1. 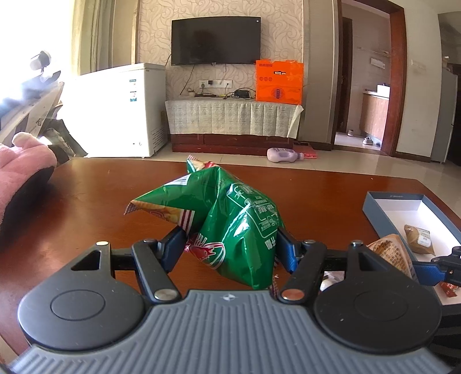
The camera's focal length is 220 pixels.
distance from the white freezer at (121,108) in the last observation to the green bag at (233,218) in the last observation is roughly two hundred one centimetres
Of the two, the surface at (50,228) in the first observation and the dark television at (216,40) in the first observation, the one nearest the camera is the surface at (50,228) in the first observation.
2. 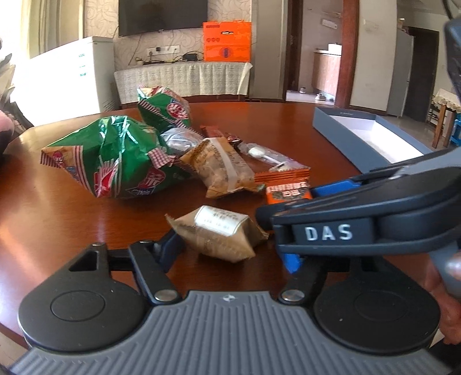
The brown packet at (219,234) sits fifteen centimetres from the camera.
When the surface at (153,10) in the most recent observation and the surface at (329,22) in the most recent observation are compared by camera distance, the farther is the surface at (329,22) in the most recent observation.
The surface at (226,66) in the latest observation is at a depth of one hundred seventy centimetres.
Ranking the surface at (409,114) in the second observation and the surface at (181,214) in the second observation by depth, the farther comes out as the surface at (409,114) in the second observation.
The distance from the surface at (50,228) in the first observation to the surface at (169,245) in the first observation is thirty-seven centimetres.
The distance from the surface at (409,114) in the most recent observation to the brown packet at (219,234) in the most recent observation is four hundred ninety-six centimetres.
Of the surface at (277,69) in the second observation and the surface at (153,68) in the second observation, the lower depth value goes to the surface at (153,68) in the second observation.
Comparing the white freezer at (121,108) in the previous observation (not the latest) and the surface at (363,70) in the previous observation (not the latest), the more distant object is the surface at (363,70) in the previous observation (not the latest).
